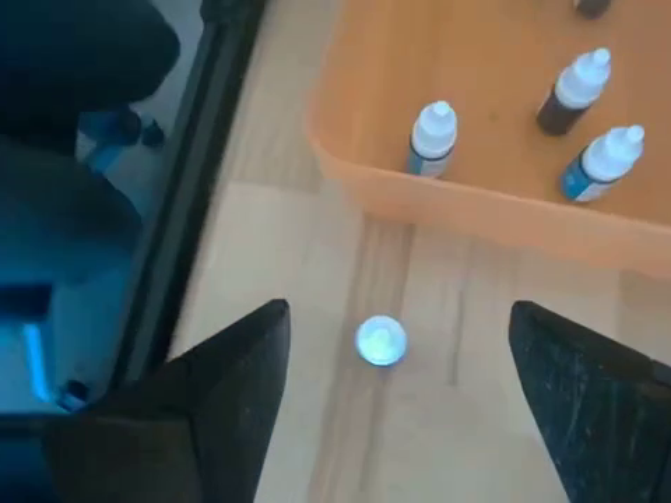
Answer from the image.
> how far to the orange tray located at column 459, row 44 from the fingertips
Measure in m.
About 0.175 m.
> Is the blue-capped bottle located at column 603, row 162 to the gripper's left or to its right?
right
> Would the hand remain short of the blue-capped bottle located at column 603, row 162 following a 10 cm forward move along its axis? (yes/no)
no
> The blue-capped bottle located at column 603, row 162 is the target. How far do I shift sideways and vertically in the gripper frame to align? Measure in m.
0.082 m to the right, 0.026 m up.
